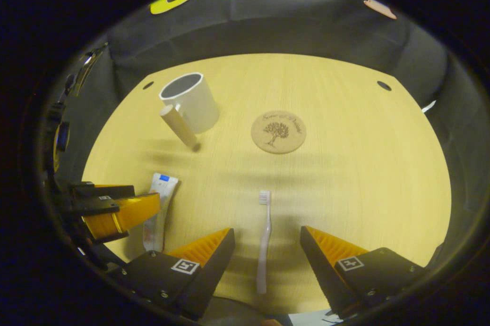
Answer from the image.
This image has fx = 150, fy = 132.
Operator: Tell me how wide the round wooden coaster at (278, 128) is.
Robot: 9.6 centimetres
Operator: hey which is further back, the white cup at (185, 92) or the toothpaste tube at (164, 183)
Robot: the toothpaste tube
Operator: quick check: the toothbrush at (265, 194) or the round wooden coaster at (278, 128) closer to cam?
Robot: the toothbrush
